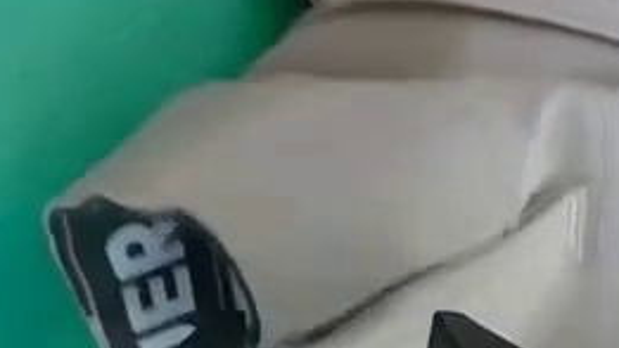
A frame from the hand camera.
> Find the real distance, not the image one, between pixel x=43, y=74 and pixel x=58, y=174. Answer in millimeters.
27 mm
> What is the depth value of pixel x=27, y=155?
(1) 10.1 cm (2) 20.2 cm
2
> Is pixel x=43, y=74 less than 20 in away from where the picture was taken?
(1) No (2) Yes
2
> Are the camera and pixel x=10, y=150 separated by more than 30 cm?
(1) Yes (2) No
2
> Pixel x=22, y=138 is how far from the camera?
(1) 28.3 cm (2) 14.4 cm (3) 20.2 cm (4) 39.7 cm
3
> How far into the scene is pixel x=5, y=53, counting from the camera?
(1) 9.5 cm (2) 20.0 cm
2
